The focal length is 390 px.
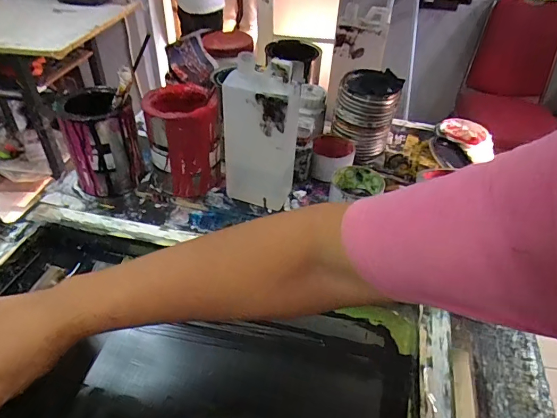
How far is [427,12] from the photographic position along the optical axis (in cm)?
175.8

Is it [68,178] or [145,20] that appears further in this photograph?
[145,20]

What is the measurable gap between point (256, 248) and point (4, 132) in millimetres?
1975

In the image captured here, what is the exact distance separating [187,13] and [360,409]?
205.7cm

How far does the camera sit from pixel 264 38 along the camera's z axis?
2.255 meters

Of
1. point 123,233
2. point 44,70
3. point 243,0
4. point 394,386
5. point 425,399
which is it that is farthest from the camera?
point 243,0

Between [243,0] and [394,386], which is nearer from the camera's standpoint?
[394,386]

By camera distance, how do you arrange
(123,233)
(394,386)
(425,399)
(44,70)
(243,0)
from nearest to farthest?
1. (425,399)
2. (394,386)
3. (123,233)
4. (44,70)
5. (243,0)

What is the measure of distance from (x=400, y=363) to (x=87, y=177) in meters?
0.527

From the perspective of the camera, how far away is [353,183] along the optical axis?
66.0 centimetres

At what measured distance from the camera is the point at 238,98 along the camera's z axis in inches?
20.11

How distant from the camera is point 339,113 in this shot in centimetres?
70.0

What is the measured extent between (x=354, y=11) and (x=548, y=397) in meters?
0.654

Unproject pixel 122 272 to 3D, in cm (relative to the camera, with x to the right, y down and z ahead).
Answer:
(-12.8, 5.2, 32.4)

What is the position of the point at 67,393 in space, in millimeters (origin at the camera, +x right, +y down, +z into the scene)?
(-220, 193, 411)

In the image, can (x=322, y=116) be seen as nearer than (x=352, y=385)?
No

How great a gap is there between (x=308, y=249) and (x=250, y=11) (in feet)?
7.461

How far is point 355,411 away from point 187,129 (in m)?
0.408

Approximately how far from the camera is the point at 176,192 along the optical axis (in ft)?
2.076

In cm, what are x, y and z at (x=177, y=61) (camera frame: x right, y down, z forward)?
(-16.9, -24.6, 66.0)

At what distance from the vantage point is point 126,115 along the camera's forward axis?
1.948 ft

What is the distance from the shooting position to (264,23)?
84.57 inches

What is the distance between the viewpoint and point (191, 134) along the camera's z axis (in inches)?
22.13
